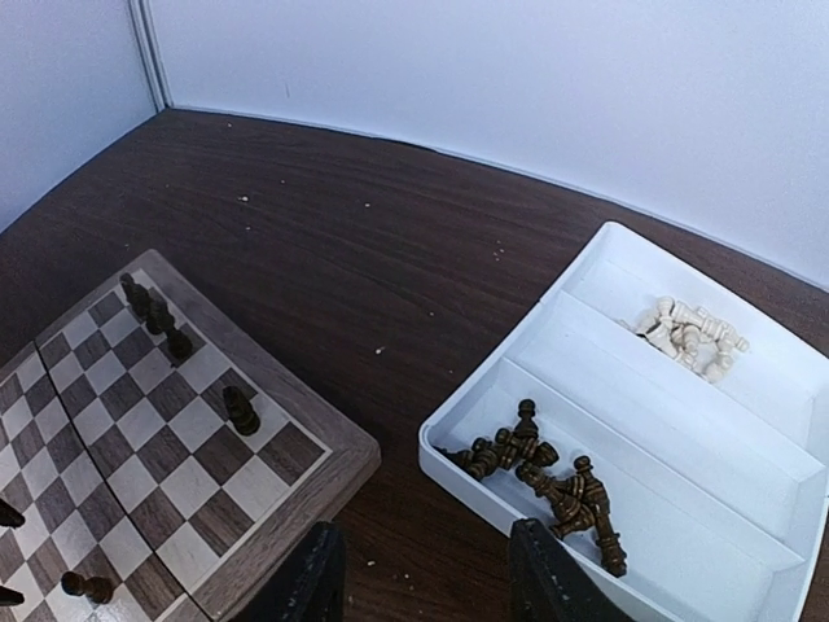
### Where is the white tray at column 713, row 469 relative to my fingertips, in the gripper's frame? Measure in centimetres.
It's 20.8 cm right, 12.1 cm down and 12.3 cm forward.

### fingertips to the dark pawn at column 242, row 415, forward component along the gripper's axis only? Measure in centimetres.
Close to 12.5 cm.

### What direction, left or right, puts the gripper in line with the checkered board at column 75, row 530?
From what I can see, left.

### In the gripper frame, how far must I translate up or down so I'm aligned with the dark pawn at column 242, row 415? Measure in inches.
The TCP, moving up or down in the gripper's own frame to center on the dark pawn at column 242, row 415, needs to go 2.5 in down.

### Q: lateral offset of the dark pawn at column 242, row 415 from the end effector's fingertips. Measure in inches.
That's 4.1 in left.

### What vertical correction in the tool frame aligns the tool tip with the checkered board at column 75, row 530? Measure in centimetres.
The gripper should go 11.6 cm down.

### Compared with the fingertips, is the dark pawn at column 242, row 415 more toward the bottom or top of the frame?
The dark pawn at column 242, row 415 is closer to the top edge than the fingertips.

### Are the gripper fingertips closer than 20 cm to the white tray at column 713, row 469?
no

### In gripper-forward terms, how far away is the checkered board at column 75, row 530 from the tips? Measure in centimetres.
The checkered board at column 75, row 530 is 5.5 cm ahead.

